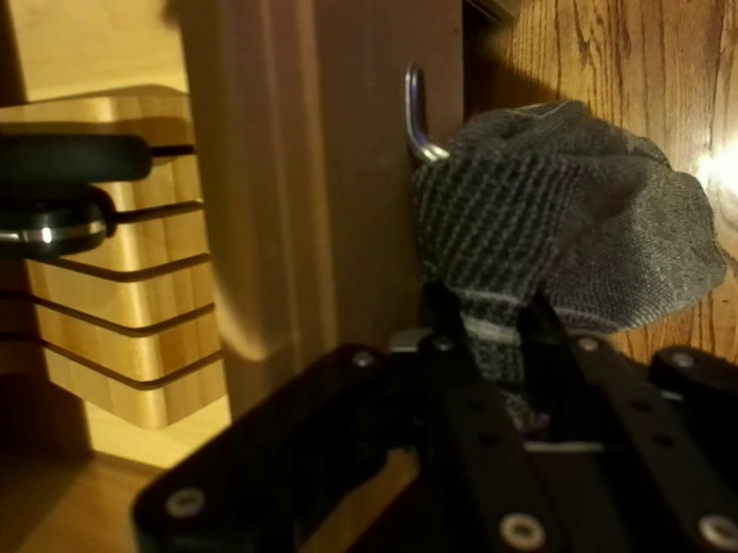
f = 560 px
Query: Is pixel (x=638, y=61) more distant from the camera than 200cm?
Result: no
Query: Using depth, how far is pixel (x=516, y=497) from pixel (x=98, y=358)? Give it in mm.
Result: 210mm
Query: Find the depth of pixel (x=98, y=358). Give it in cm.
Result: 23.7cm
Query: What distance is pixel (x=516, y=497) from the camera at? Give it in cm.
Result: 7.4cm
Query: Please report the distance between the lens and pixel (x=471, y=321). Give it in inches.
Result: 6.5in
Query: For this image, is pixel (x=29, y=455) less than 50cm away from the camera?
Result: yes
